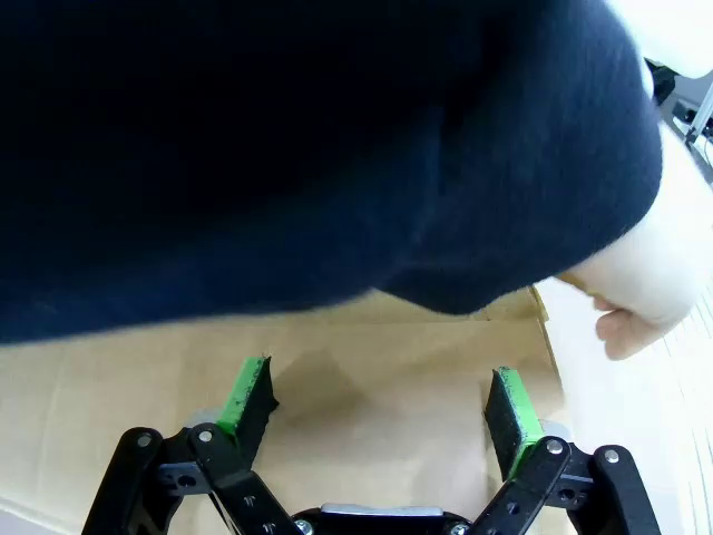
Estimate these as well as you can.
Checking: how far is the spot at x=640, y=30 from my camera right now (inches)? 14.1
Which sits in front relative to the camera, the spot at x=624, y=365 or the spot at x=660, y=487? spot at x=660, y=487
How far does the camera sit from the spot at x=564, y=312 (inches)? 12.3
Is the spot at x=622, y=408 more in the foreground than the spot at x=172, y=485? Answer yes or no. no
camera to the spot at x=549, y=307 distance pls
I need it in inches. 12.5
